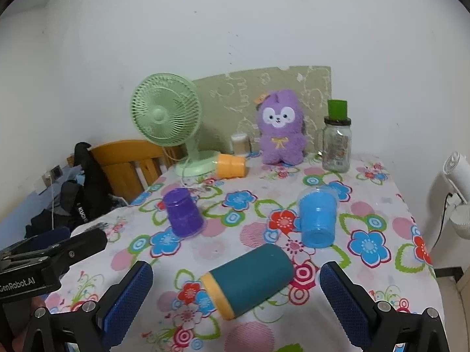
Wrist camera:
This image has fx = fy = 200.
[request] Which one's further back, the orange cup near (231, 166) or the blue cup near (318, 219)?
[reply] The orange cup is the farther one.
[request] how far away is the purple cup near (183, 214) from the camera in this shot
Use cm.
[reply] Roughly 35.2 centimetres.
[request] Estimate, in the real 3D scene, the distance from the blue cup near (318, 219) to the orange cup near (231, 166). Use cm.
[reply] Estimated: 29.4 centimetres.
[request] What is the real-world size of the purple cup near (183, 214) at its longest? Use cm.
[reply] close to 9.5 centimetres
